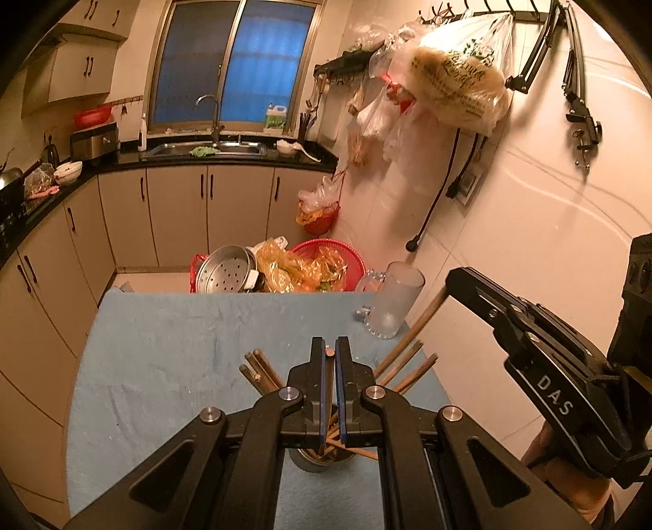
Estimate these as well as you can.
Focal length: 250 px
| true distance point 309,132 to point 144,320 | 165.1 cm |
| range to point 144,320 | 39.3 cm |
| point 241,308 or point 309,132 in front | point 241,308 |
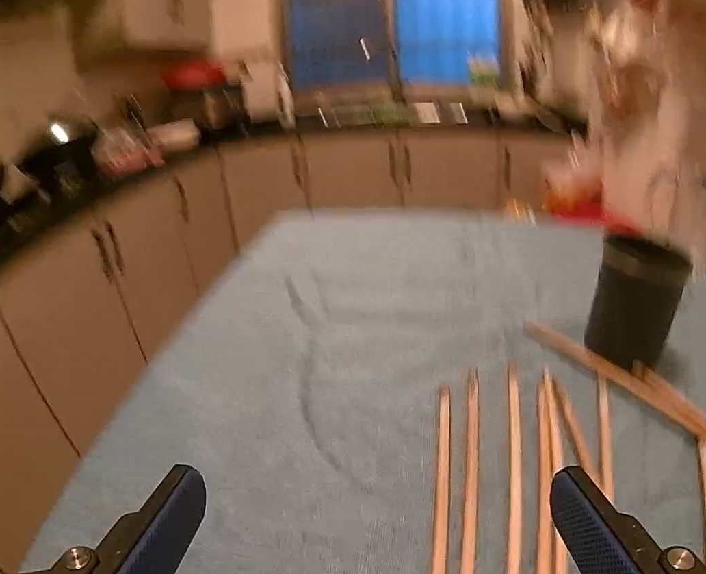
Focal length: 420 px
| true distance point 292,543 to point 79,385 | 97.0 cm |
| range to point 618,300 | 27.3 cm |
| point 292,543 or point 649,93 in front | point 292,543 |
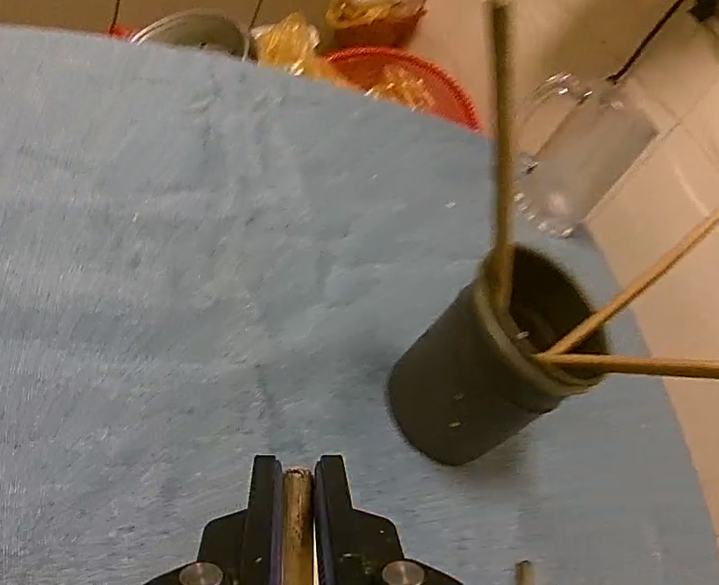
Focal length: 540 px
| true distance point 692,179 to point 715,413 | 27.5 cm |
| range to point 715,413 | 49.8 cm |
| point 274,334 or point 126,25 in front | point 274,334 |
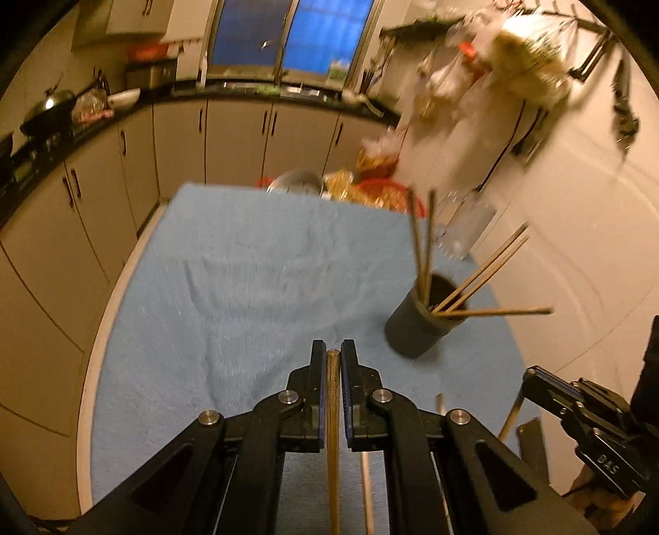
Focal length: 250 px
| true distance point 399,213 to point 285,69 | 164.2 cm |
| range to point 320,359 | 10.6 cm |
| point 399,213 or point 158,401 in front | point 158,401 |
